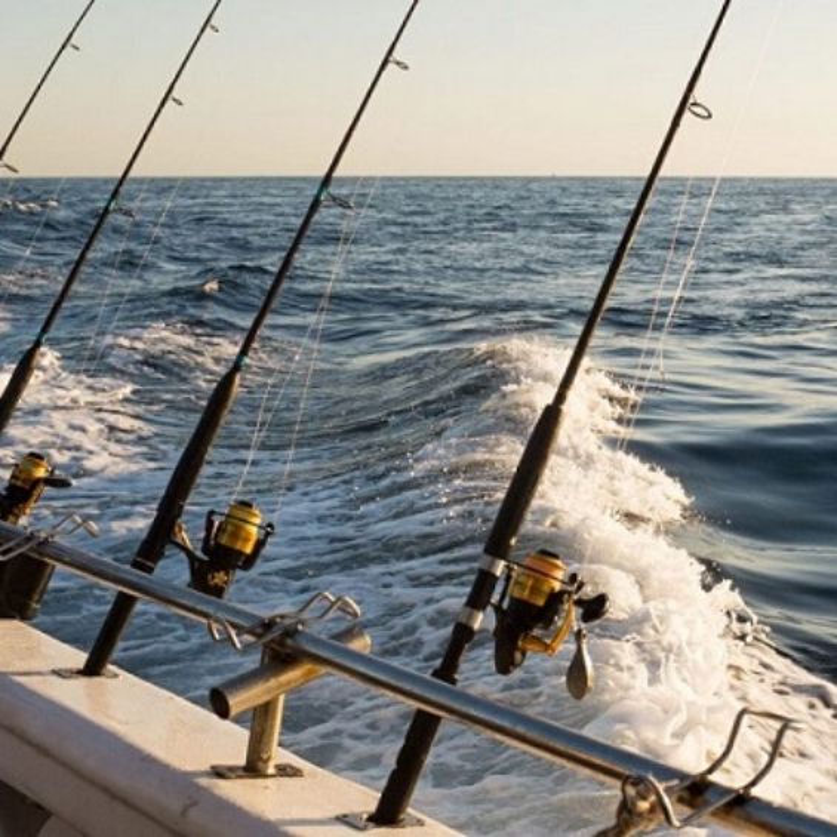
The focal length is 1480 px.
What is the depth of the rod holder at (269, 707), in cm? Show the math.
Edges: (349, 627), (265, 778)
True size ≈ 24.0 cm
Size in the image = √((349 - 265)² + (778 - 627)²) = 173 px
Distance from the camera = focal length × true size / size in the image = 1480 × 24.0 / 173 = 205.3 cm
